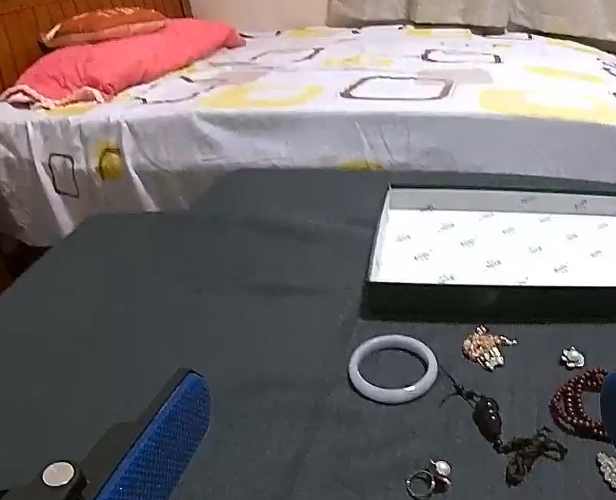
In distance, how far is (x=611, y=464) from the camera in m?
0.246

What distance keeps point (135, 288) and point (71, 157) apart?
66.1 centimetres

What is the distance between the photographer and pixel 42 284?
526 millimetres

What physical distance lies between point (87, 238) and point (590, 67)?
134.2 cm

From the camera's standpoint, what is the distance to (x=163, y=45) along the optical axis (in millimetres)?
1425

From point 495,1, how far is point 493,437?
6.316 feet

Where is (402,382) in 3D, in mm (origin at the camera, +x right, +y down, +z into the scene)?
(70, 102, 348)

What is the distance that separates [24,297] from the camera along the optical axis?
19.98 inches

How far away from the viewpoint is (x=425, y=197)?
571 millimetres

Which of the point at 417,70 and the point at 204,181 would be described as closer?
the point at 204,181

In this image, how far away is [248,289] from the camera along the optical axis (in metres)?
0.475

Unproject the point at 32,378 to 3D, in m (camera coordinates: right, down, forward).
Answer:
(-0.269, 0.120, 0.386)

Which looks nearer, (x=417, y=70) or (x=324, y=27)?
(x=417, y=70)

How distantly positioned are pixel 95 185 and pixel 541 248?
2.969 feet

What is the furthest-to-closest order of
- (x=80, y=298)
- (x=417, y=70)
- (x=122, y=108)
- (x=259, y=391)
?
(x=417, y=70) > (x=122, y=108) > (x=80, y=298) > (x=259, y=391)

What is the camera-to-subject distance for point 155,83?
4.067 ft

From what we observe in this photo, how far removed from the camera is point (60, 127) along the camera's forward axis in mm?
993

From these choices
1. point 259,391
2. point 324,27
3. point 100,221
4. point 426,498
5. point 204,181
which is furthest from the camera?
point 324,27

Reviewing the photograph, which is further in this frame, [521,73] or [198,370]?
[521,73]

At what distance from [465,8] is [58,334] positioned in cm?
194.1

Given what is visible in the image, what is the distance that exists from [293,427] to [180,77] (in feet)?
3.801

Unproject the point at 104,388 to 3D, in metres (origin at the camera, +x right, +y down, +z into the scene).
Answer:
(-0.181, 0.117, 0.373)

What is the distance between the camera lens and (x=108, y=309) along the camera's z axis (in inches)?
18.51
